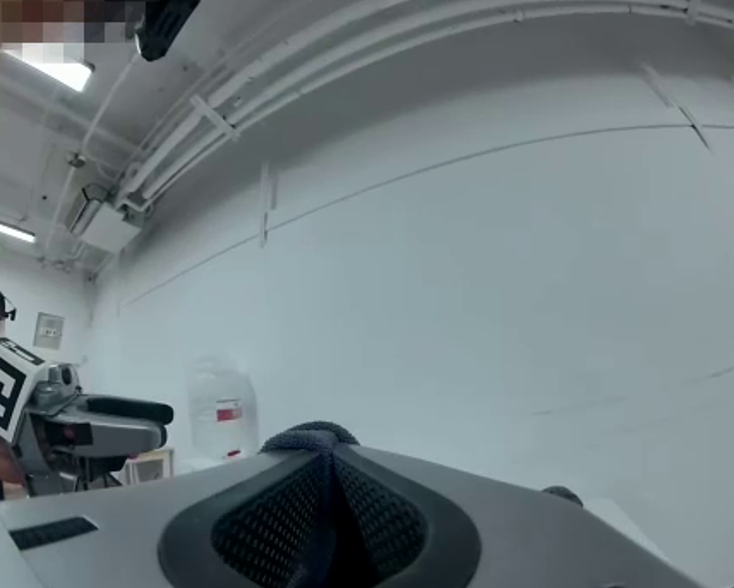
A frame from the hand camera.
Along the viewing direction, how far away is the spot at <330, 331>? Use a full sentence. Along the camera's viewing axis, the spot at <330, 331> is 116.0 cm out.
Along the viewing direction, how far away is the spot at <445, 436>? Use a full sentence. Along the camera's viewing axis, the spot at <445, 436> is 84.8 cm out.
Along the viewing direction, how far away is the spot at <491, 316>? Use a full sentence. Along the camera's viewing axis, the spot at <491, 316> is 91.7 cm out.
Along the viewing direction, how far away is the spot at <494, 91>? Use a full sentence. Along the camera's viewing axis, the spot at <494, 91> is 118.6 cm out.
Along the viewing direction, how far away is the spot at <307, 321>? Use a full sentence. Along the camera's viewing axis, the spot at <307, 321> is 122.2 cm out.
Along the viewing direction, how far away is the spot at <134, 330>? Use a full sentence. Along the camera's viewing axis, the spot at <134, 330> is 204.3 cm out.
